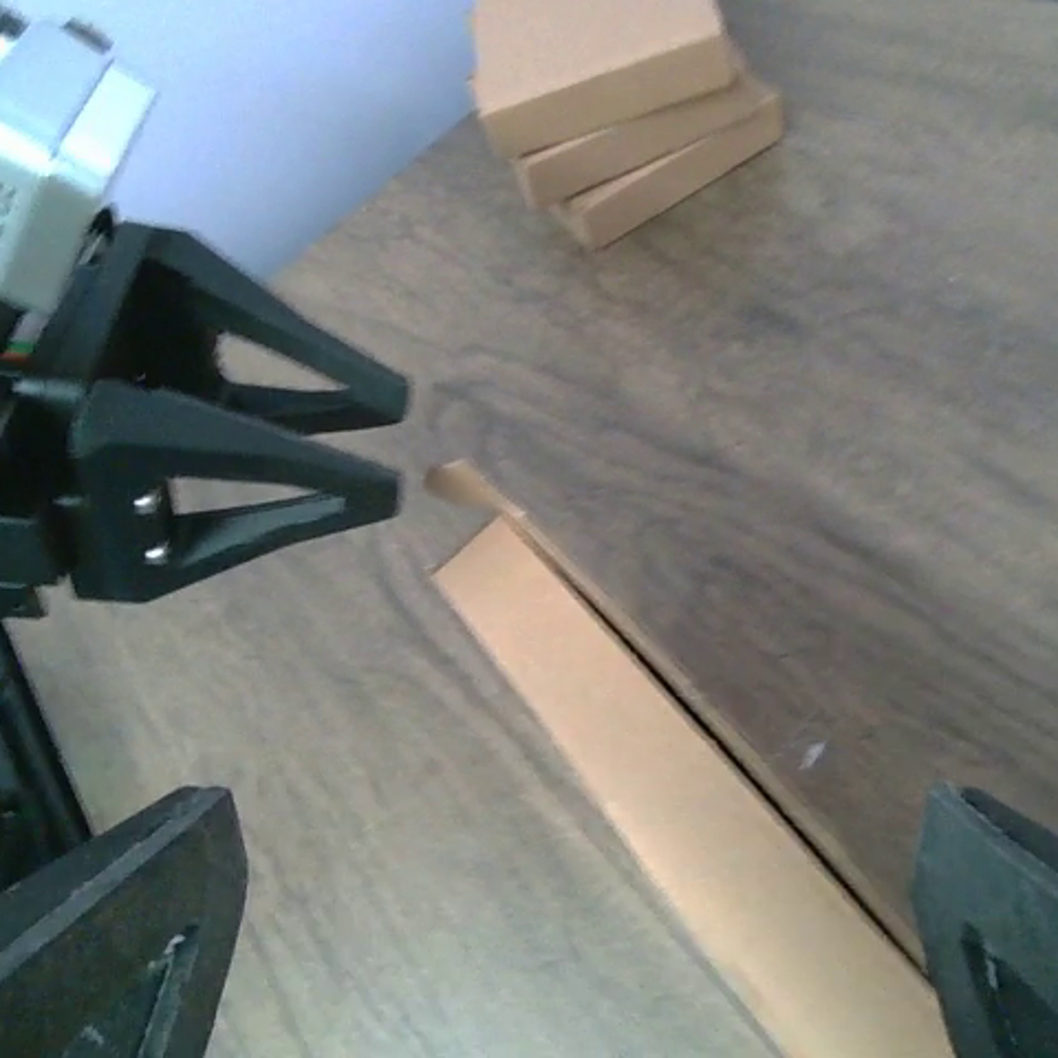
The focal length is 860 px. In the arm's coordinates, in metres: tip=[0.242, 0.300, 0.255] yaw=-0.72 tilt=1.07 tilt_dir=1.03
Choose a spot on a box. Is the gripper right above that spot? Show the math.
Box: pixel (781, 931)
Going straight down, the gripper lands at: (736, 971)
Error right in the picture ≈ 0.010 m
Error up in the picture ≈ 0.008 m
Picture right, in the arm's axes = (cos(yaw), sin(yaw)) = (cos(-0.72), sin(-0.72)) = (0.752, -0.659)
Picture up, in the arm's axes = (-sin(yaw), cos(yaw)) = (0.659, 0.752)
Move = error right * picture right + error up * picture up = 0.010 * (0.752, -0.659) + 0.008 * (0.659, 0.752) = (0.013, -0.001) m
Goal = tip + move = (0.242, 0.300) + (0.013, -0.001) = (0.255, 0.299) m
Length of the move = sqrt(0.013^2 + (-0.001)^2) = 0.013 m
Lined up (within 0.02 m)? 0.013 < 0.02, so yes
